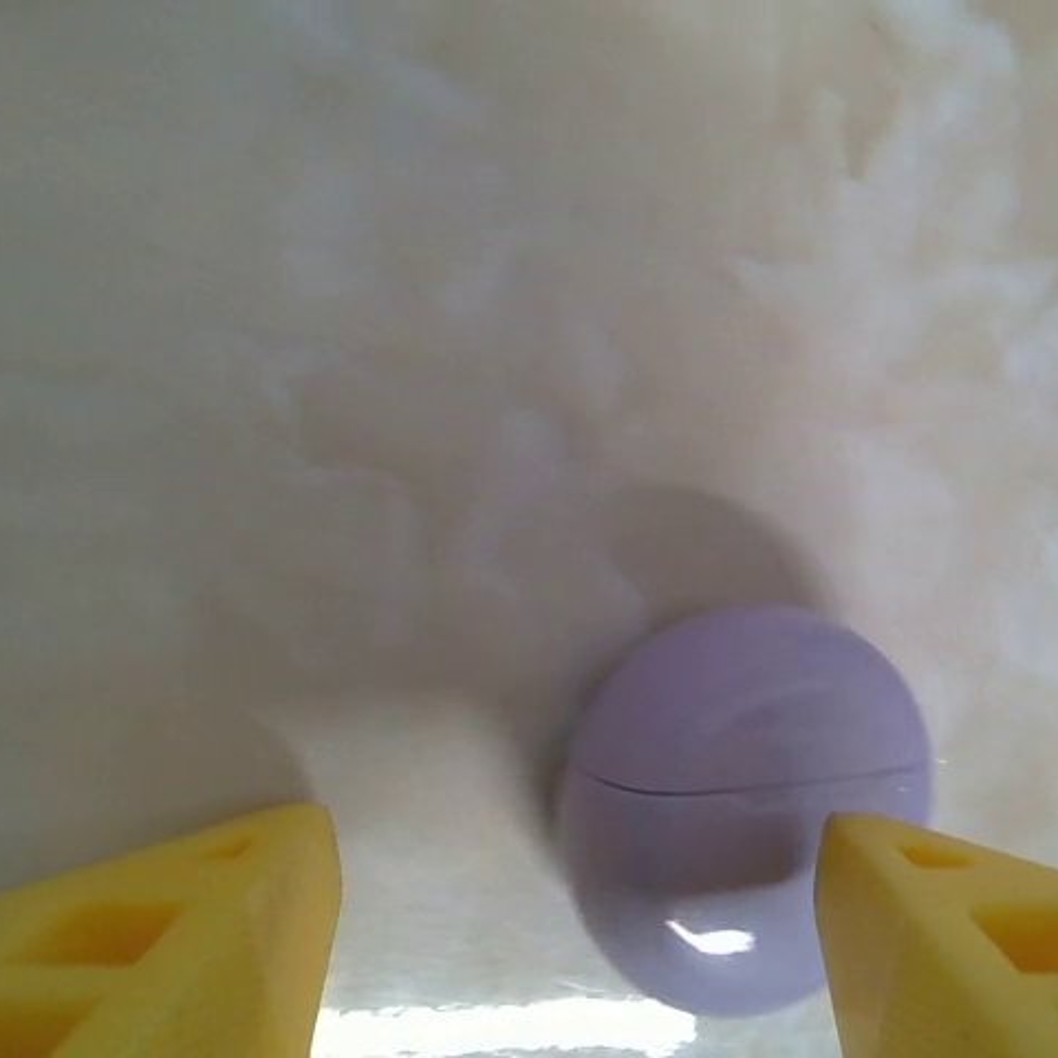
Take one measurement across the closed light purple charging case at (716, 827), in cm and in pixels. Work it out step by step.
Real size ≈ 4.8 cm
Edges: (622, 976), (842, 630)
Apparent size = √((842 - 622)² + (976 - 630)²) = 410 px
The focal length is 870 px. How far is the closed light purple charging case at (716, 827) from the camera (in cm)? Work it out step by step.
Distance = focal length · real size / apparent size = 870 · 4.8 / 410 = 10.2 cm
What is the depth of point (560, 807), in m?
0.104
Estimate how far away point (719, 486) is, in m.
0.113
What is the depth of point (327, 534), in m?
0.093
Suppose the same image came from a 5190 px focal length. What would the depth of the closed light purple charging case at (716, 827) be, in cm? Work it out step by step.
Distance = focal length · real size / apparent size = 5190 · 4.8 / 410 = 60.8 cm
